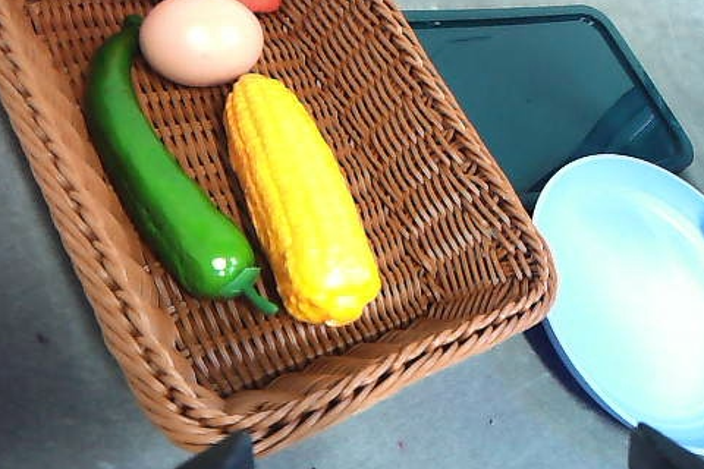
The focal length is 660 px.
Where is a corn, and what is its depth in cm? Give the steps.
Location: (304, 211)
Edge pixels: (250, 216), (345, 180)
Span in the image = sqrt((345 - 250)**2 + (216 - 180)**2) = 102 px
Real span ~ 4.5 cm
Distance from the camera = focal length * real span / span in the image = 660 * 4.5 / 102 = 29.1 cm
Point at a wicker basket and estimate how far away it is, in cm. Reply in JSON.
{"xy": [216, 368], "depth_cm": 28.6}
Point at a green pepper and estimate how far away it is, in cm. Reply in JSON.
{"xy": [195, 241], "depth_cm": 27.5}
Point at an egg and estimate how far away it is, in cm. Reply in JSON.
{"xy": [200, 35], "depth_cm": 31.7}
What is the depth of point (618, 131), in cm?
50.8
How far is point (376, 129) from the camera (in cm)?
36.5
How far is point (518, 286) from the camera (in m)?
0.319
